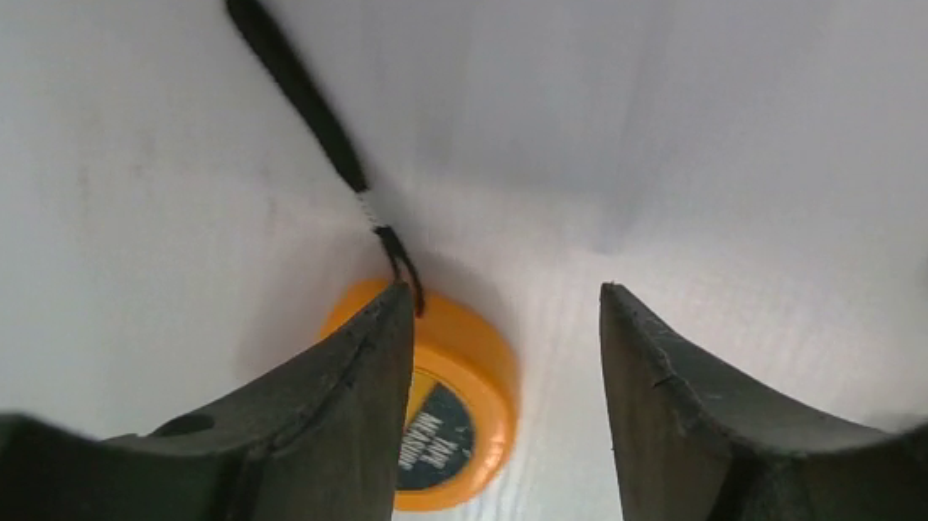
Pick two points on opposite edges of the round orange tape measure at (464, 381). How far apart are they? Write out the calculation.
Real size ~ 5.3 cm
Edges: (449, 507), (473, 313)
Size in pixels = sqrt((473 - 449)**2 + (507 - 313)**2) = 195 px
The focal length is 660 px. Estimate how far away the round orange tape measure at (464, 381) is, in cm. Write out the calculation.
Depth = focal length * real size / size in pixels = 660 * 5.3 / 195 = 17.9 cm
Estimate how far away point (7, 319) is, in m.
0.187
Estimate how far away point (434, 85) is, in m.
0.147
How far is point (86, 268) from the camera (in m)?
0.177
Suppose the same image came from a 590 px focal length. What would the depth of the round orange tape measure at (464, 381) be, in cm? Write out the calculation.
Depth = focal length * real size / size in pixels = 590 * 5.3 / 195 = 16.0 cm
